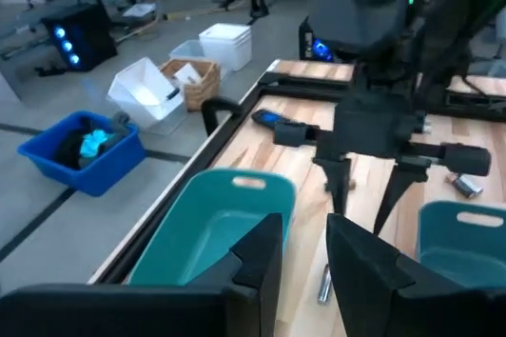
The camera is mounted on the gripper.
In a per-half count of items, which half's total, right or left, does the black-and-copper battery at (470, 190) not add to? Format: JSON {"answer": "left"}
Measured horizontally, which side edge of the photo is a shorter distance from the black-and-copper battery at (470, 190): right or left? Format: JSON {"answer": "right"}
